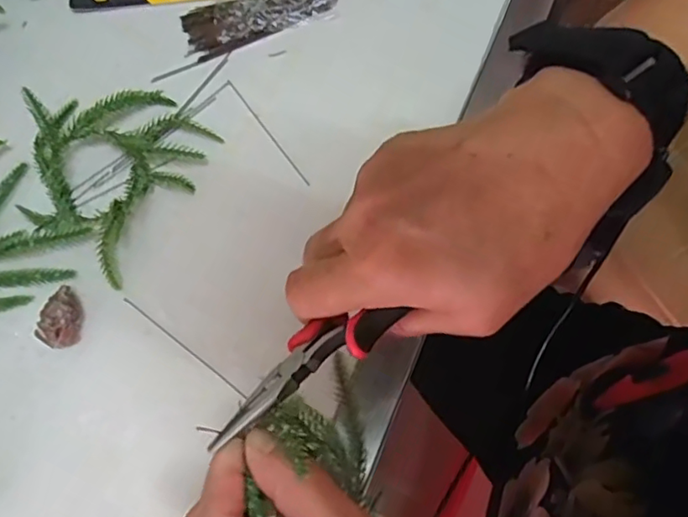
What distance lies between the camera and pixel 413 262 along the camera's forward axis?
20.5cm

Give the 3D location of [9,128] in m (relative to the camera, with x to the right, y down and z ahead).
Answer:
(-0.229, -0.089, 0.399)

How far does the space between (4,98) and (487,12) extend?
345 millimetres

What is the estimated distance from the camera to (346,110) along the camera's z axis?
0.399m

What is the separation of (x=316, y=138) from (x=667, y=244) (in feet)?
2.000

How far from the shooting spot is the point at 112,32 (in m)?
0.421

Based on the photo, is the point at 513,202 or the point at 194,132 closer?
the point at 513,202

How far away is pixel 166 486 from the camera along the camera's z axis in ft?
1.040

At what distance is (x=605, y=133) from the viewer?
0.654ft

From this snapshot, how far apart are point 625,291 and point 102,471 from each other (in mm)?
751

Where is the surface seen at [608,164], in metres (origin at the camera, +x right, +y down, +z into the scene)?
(0.090, -0.032, 0.199)

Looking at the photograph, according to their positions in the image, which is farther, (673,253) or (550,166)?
(673,253)

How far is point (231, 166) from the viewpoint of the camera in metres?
0.381

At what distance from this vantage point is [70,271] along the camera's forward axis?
359mm

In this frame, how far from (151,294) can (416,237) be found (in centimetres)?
20.8

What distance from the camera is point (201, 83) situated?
407 millimetres

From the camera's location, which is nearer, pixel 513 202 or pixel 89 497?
pixel 513 202

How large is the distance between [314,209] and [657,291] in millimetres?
639

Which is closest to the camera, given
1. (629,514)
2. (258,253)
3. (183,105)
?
(629,514)

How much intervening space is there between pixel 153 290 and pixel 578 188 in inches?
9.99

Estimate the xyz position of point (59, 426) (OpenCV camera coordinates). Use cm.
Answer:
(-16.3, 9.6, 33.3)

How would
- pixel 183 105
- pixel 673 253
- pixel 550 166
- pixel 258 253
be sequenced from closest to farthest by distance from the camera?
pixel 550 166 → pixel 258 253 → pixel 183 105 → pixel 673 253

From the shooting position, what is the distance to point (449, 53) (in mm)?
405
